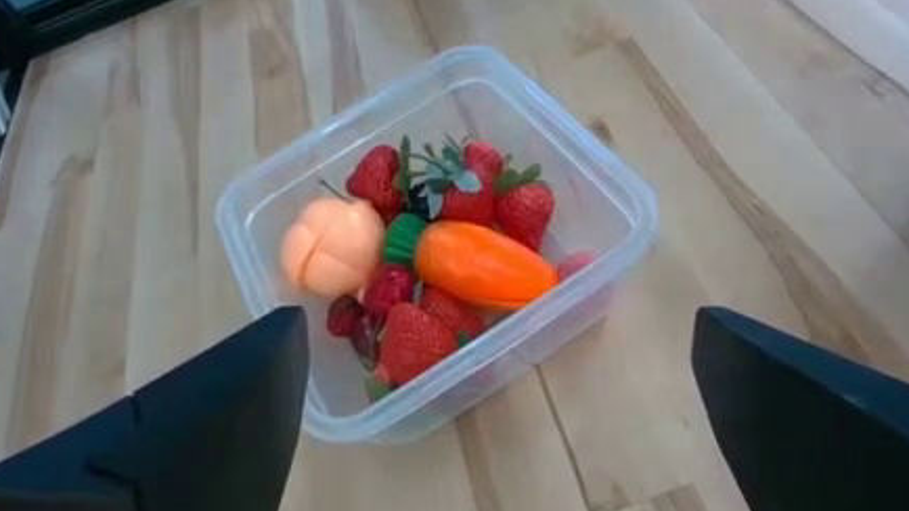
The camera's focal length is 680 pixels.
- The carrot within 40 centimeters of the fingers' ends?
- yes
